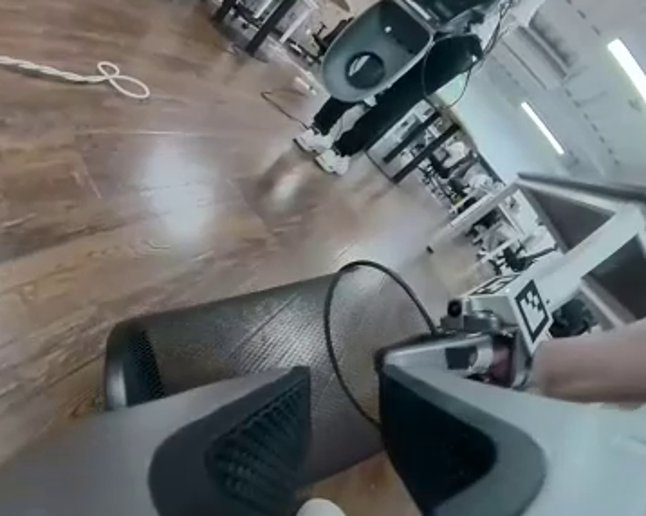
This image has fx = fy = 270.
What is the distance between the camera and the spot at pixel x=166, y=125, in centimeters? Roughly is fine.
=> 59 centimeters or so.
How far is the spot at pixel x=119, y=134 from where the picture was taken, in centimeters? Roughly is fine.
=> It's roughly 47 centimeters from the lens.
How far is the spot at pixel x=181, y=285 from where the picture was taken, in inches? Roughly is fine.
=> It's about 16 inches away.
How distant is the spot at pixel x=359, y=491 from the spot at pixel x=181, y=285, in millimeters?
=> About 505 millimeters.
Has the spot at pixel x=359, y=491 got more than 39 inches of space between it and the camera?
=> no
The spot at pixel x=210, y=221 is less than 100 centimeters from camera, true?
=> yes
